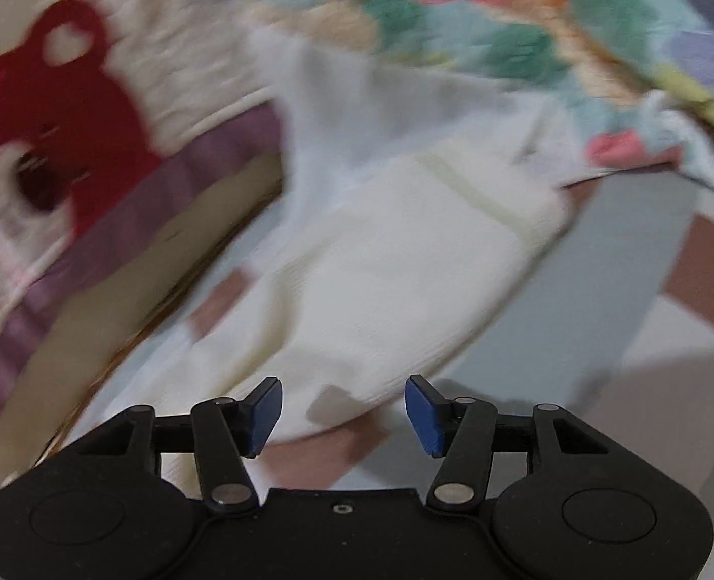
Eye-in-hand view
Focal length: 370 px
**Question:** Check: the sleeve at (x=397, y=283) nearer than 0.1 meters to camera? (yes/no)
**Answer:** no

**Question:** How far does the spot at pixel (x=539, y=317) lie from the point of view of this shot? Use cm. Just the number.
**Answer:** 14.7

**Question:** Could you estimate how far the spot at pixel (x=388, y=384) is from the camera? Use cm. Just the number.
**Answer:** 16.2

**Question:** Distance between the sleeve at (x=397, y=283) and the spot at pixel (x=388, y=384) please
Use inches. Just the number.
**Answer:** 2.1

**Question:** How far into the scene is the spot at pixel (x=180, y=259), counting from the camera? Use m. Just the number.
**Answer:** 0.325

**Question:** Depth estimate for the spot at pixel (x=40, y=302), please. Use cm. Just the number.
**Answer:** 25.6

